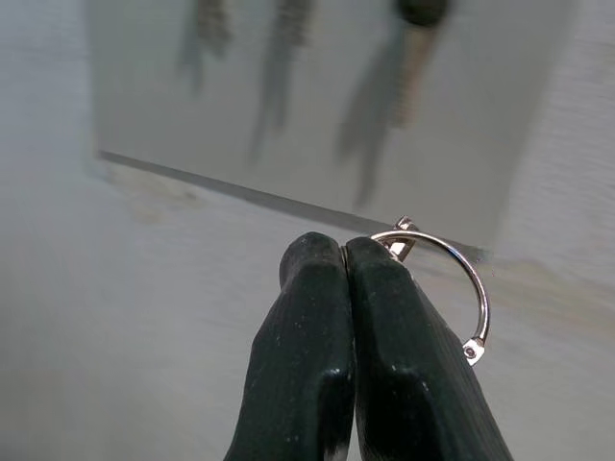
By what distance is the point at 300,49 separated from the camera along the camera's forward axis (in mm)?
212

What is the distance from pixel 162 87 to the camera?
0.260 m

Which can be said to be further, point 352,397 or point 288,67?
point 288,67

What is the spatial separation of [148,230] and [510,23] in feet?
0.918

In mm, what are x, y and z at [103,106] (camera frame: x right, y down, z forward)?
(-148, -90, 290)

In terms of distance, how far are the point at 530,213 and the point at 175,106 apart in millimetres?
225

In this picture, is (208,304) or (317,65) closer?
(317,65)

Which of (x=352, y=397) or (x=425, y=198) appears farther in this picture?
(x=425, y=198)

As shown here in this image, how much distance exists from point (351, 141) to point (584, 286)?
0.474 feet

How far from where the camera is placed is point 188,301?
12.93 inches

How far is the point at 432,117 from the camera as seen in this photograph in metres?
0.196

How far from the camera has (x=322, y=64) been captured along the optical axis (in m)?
0.210

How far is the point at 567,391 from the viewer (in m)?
0.223

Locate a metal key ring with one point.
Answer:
(452, 287)

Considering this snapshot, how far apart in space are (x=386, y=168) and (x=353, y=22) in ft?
0.251

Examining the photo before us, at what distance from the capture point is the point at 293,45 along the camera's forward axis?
0.213 m

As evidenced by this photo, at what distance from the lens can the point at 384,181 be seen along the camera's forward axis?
21.9 cm

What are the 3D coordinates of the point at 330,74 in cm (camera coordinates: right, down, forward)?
(1.5, -8.2, 21.0)
